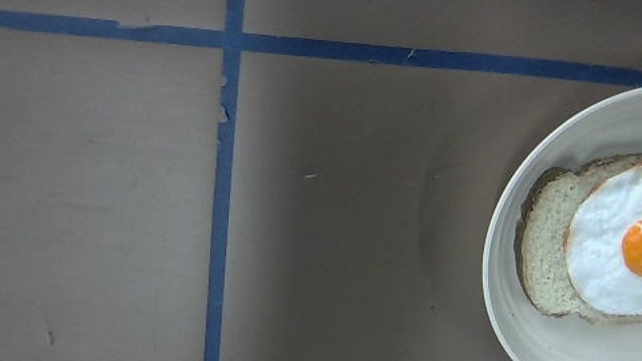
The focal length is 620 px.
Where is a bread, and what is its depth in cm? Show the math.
Position in the image: (558, 191)
Edge pixels: (626, 155), (629, 323)
Span in the image = sqrt((629 - 626)^2 + (323 - 155)^2) = 168 px
Actual span: about 10.2 cm
Depth = focal length * actual span / span in the image = 620 * 10.2 / 168 = 37.6 cm
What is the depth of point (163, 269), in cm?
38.5
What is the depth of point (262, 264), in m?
0.38
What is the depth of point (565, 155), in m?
0.36
